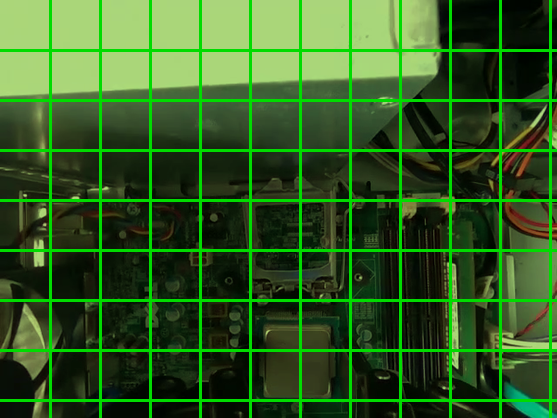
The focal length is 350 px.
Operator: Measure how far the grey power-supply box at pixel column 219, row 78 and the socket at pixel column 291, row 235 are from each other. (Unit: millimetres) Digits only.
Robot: 146
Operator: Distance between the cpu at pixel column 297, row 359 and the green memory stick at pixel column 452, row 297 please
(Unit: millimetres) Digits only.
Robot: 88
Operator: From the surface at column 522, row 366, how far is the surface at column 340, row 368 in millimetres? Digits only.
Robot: 131
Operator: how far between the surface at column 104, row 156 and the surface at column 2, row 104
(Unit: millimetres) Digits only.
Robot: 55
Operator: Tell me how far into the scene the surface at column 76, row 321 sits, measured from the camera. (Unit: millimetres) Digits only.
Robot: 151
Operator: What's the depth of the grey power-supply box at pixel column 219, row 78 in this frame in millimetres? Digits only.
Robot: 61
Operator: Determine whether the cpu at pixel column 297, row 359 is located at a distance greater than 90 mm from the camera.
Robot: Yes.
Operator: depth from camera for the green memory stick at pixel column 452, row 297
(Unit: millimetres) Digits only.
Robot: 177
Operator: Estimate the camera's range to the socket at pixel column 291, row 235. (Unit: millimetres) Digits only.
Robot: 201
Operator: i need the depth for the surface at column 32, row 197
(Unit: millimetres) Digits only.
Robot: 169
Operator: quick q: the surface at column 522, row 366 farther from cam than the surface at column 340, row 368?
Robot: Yes.
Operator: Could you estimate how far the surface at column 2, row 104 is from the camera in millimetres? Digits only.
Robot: 68
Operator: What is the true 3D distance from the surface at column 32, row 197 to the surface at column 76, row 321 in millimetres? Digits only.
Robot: 67
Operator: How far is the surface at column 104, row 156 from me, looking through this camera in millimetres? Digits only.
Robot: 122
